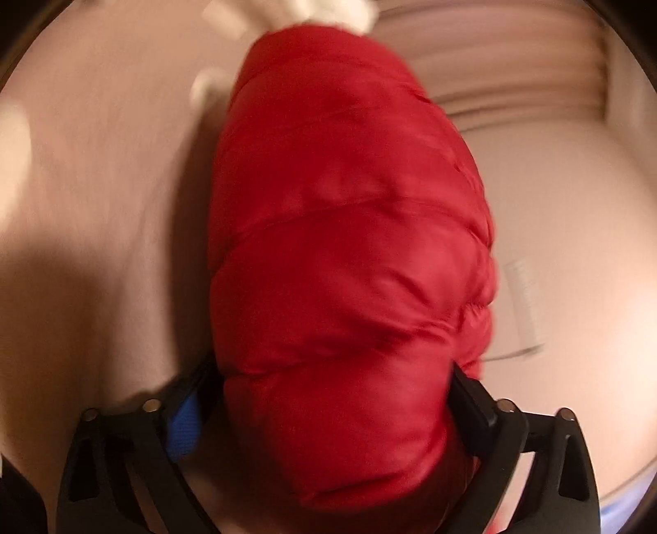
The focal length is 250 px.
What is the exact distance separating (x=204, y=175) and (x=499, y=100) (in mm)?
1604

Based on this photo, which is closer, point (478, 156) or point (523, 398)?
point (523, 398)

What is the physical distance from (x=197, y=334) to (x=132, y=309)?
2.9 centimetres

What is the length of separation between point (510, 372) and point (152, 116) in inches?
43.08

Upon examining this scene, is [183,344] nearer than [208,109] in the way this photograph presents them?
Yes

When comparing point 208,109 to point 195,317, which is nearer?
point 195,317

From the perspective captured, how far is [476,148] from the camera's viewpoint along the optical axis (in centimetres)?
108.2

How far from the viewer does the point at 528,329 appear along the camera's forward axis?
0.742 meters

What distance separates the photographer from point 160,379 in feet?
0.225

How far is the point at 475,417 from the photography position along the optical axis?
59mm

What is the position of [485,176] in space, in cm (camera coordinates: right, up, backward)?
(78.7, 53.5, -101.7)

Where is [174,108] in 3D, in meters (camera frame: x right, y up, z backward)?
(-0.081, 0.092, -0.092)

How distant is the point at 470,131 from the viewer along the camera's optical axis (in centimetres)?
113.1

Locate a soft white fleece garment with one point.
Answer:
[324, 12]

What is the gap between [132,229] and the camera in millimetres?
70

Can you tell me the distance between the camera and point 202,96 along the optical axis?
0.365 ft

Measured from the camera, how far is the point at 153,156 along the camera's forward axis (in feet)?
0.264

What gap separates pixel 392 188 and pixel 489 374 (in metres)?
1.004
